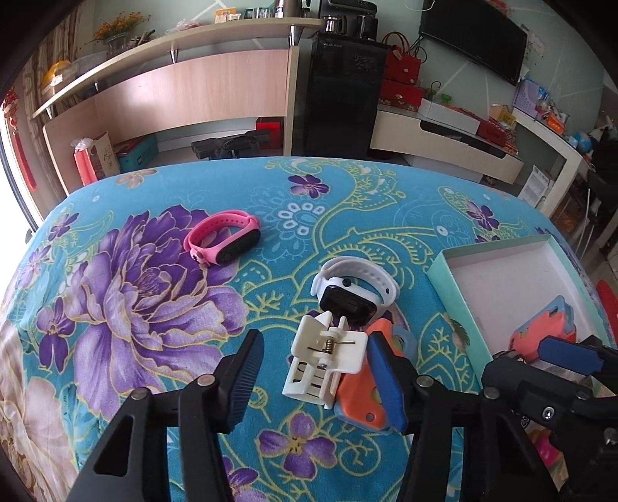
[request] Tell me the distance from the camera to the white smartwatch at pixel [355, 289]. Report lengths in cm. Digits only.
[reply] 14.6
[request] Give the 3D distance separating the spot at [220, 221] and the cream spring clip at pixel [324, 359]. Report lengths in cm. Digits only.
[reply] 15.6
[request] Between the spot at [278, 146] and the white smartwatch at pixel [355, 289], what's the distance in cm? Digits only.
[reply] 125.2
